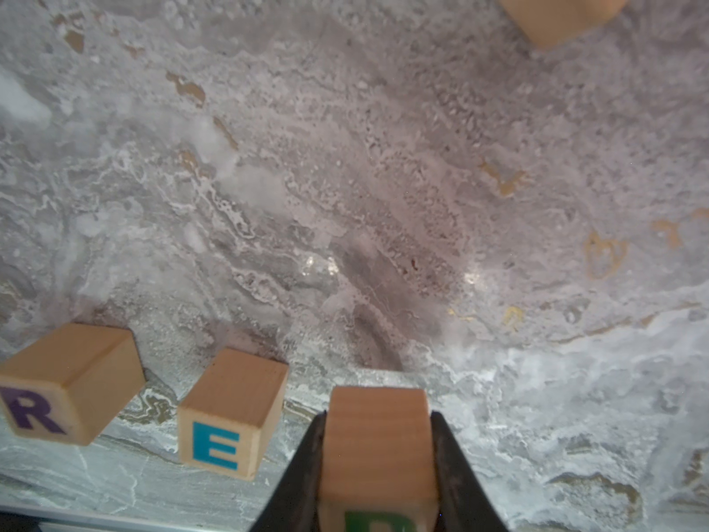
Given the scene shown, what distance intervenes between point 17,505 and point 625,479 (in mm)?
357

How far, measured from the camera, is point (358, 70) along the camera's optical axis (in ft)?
0.271

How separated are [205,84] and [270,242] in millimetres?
48

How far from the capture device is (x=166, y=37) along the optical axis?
0.086 m

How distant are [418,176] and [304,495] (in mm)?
83

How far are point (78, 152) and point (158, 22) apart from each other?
0.050m

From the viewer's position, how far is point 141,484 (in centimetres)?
18.4

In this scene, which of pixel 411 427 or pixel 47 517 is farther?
pixel 47 517

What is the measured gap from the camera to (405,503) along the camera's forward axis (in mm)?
71

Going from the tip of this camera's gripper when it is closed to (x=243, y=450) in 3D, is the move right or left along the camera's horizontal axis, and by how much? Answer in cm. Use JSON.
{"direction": "left", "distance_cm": 4.6}

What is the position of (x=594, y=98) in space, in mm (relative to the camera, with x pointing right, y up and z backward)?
(66, 43, -77)

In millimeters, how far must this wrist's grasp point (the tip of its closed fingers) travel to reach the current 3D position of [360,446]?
17

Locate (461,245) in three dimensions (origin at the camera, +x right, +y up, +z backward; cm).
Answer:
(3.7, 0.6, -9.9)

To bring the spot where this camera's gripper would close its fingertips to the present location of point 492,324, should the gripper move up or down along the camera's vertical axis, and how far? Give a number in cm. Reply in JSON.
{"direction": "up", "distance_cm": 2.9}

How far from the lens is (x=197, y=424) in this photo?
0.108 m

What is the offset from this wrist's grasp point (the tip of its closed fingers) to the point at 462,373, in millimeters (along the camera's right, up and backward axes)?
(38, 8, -25)

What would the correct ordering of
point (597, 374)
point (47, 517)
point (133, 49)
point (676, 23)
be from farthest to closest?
point (47, 517) → point (597, 374) → point (133, 49) → point (676, 23)

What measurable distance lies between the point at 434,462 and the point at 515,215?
0.071 m

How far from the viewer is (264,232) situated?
0.107 m

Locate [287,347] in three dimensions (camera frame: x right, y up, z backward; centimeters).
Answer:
(-2.7, -3.1, -12.7)

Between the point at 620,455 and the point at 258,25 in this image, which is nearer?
the point at 258,25

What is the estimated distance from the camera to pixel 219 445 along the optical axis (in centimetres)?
11.1

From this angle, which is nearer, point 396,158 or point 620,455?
point 396,158

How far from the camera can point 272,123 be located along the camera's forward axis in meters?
0.092

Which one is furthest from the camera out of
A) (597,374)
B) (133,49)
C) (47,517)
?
(47,517)

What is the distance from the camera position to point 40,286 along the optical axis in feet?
0.430
